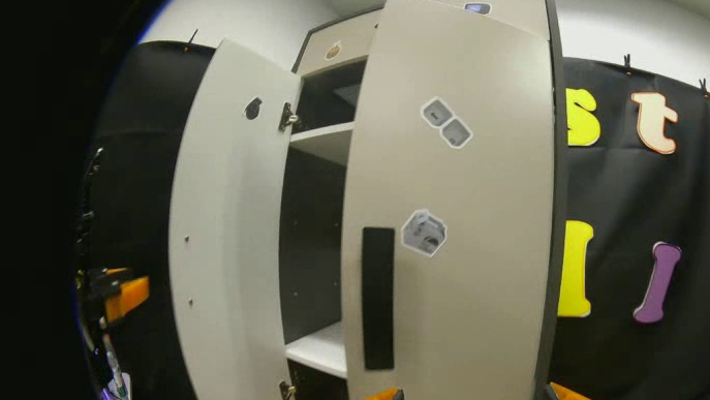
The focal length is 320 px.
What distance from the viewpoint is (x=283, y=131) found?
2.058 ft

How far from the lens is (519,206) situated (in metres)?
0.338

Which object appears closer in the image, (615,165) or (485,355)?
(485,355)

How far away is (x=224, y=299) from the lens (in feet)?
1.614

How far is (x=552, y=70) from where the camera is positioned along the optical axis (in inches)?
13.89

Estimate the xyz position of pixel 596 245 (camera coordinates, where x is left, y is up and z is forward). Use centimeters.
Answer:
(-67.5, -11.1, 68.6)

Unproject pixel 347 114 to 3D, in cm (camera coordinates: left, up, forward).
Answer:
(3.9, 26.7, 81.6)

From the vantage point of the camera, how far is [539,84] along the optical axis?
352mm

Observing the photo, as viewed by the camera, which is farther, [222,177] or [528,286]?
[222,177]

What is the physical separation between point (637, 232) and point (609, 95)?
0.550 metres

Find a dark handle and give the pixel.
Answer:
[377, 297]

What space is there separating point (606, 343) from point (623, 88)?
101.6cm

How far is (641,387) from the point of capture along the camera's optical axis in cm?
49.3

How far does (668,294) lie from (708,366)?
402mm

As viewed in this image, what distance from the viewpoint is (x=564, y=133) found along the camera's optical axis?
1.099ft

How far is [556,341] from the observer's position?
0.685 metres

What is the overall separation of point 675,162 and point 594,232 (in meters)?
0.437
